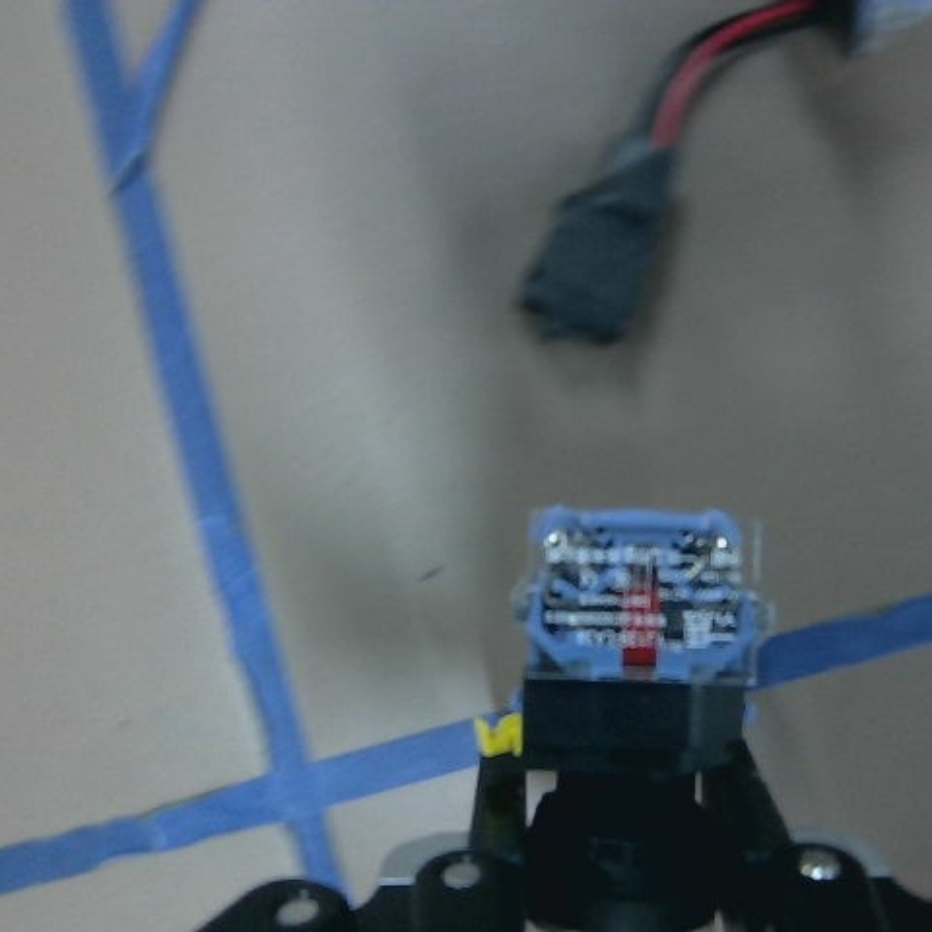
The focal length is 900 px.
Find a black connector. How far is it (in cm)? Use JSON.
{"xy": [589, 272], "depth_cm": 19.4}
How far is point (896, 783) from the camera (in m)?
0.199
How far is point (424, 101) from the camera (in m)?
0.194
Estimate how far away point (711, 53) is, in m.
0.192
